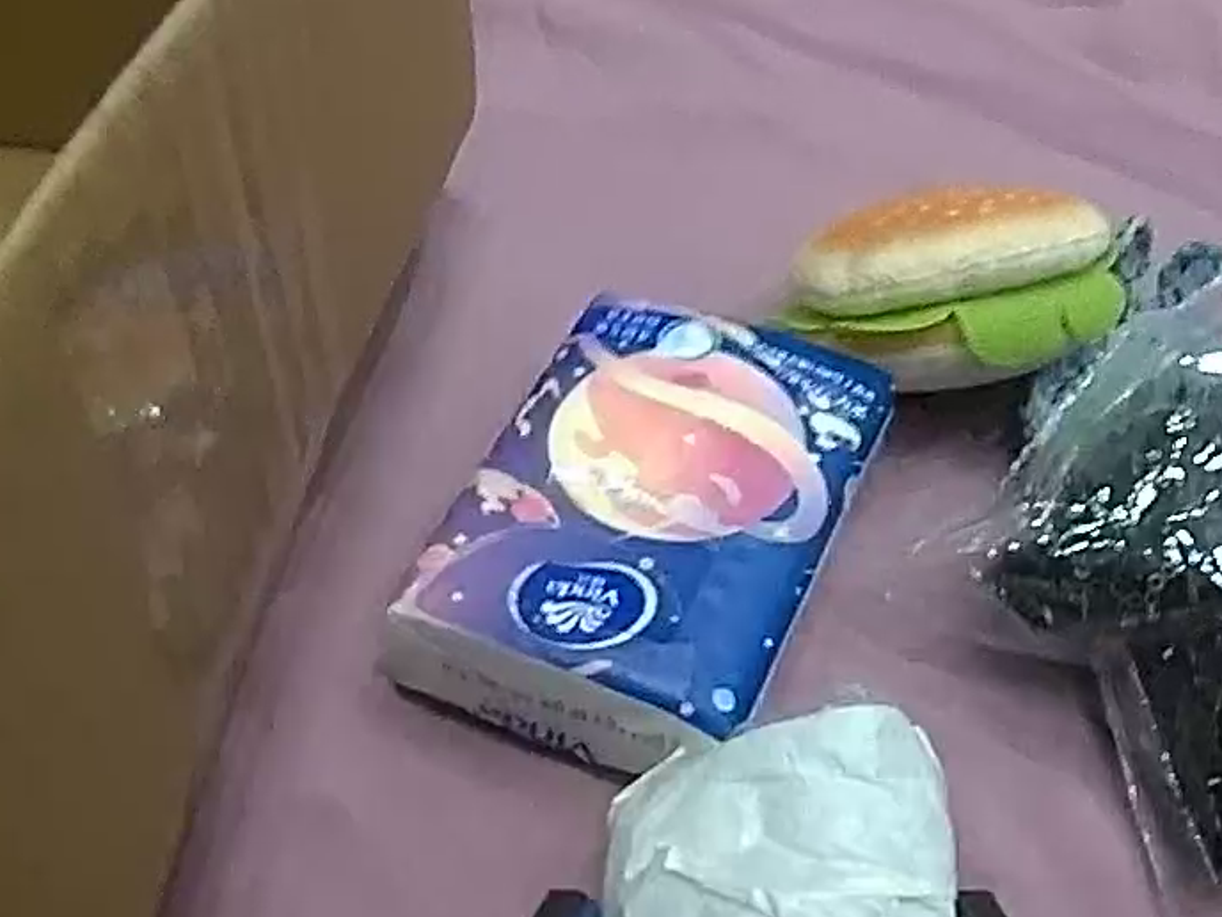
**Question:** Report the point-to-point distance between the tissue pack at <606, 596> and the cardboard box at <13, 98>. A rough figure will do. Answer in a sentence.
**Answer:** The cardboard box at <13, 98> lies at a distance from the tissue pack at <606, 596> of about 16 cm.

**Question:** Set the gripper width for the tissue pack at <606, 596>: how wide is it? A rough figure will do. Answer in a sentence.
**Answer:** A grasp on the tissue pack at <606, 596> requires a jaw opening of about 5 cm.

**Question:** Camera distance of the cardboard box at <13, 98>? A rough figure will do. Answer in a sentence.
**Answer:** The camera is separated from the cardboard box at <13, 98> by 21 cm.

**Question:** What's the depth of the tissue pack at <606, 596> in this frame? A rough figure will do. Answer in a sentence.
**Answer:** The distance from the camera to the tissue pack at <606, 596> is 16 cm.

